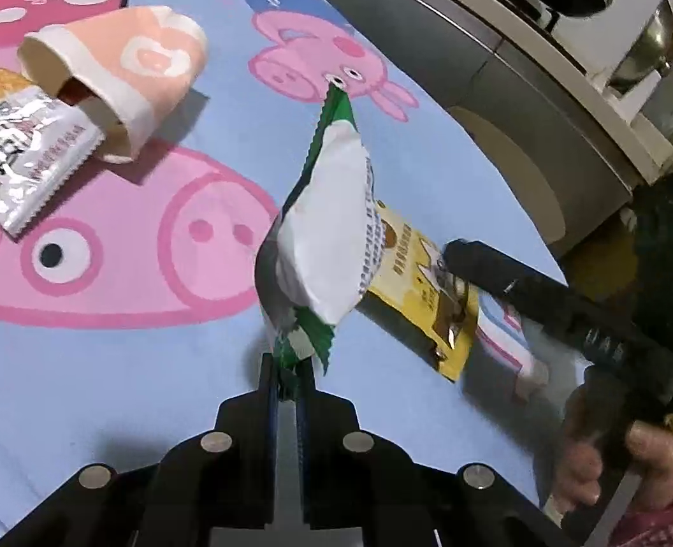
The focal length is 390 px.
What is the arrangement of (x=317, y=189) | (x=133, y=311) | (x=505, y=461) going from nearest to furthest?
(x=317, y=189), (x=133, y=311), (x=505, y=461)

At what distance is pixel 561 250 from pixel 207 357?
771mm

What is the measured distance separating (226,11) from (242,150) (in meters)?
0.186

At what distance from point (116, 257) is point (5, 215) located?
5.2 centimetres

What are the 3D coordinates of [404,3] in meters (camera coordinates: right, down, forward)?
(0.135, -0.466, 0.560)

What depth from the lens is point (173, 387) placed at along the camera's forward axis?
0.425 feet

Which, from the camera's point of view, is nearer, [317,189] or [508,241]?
[317,189]

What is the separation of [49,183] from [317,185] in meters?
0.119

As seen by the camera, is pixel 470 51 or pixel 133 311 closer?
pixel 133 311

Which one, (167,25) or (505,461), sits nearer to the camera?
(167,25)

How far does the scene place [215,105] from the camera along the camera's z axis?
0.209m

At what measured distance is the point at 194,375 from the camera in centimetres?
13.6

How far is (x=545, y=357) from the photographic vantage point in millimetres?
262

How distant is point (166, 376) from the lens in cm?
13.0

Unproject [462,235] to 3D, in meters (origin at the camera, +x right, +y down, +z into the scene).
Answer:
(0.090, -0.026, 0.268)

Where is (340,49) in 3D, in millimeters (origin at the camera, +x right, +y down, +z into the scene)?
(10, -212, 329)

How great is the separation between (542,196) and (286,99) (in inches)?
16.57

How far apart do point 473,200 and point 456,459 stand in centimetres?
19.9

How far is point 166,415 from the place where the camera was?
0.123 metres

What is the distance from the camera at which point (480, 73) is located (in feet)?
1.926

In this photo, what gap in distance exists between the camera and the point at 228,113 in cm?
21.0

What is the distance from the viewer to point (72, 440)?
0.331 feet

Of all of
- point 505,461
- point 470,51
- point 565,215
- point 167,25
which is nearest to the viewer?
point 167,25
